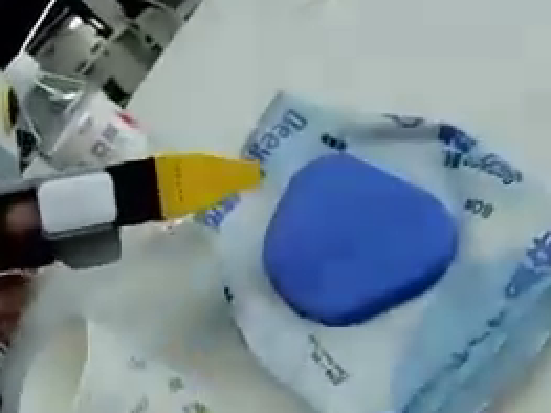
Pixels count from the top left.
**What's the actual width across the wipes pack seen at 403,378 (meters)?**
Around 0.127 meters across.

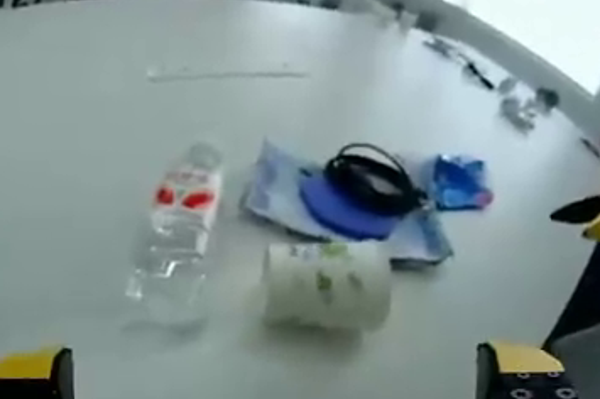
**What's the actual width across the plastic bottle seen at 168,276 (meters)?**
Around 0.046 meters across.

